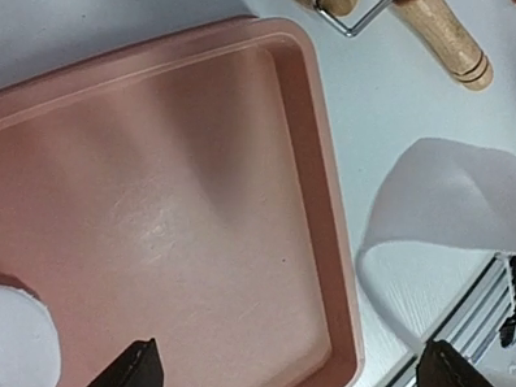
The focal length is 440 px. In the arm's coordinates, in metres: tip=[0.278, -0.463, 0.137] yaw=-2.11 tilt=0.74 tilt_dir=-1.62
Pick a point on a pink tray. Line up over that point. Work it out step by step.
Pink tray: pixel (148, 183)
Where the gripper would land: (136, 233)
Gap right in the picture ≈ 0.007 m
Gap up in the picture ≈ 0.021 m
Picture right, in the arm's axes = (cos(yaw), sin(yaw)) = (cos(-2.11), sin(-2.11)) = (-0.513, -0.858)
Picture up, in the arm's axes = (-sin(yaw), cos(yaw)) = (0.858, -0.513)
Move = gap right × picture right + gap up × picture up = 0.007 × (-0.513, -0.858) + 0.021 × (0.858, -0.513) = (0.014, -0.017) m
Goal = tip + move = (0.278, -0.463) + (0.014, -0.017) = (0.292, -0.480) m
Length of the move = √(0.014² + (-0.017)²) = 0.022 m
Lined up to begin with (within 0.02 m)? 0.022 ≥ 0.02, so no
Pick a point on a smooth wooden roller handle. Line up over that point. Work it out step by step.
Smooth wooden roller handle: pixel (420, 3)
Where the gripper would land: (136, 233)
Gap right in the picture ≈ 0.167 m
Gap up in the picture ≈ 0.112 m
Picture right, in the arm's axes = (cos(yaw), sin(yaw)) = (cos(-2.11), sin(-2.11)) = (-0.513, -0.858)
Picture up, in the arm's axes = (-sin(yaw), cos(yaw)) = (0.858, -0.513)
Move = gap right × picture right + gap up × picture up = 0.167 × (-0.513, -0.858) + 0.112 × (0.858, -0.513) = (0.010, -0.201) m
Goal = tip + move = (0.278, -0.463) + (0.010, -0.201) = (0.288, -0.664) m
Length of the move = √(0.010² + (-0.201)²) = 0.201 m
Lined up to begin with (within 0.02 m)? 0.201 ≥ 0.02, so no
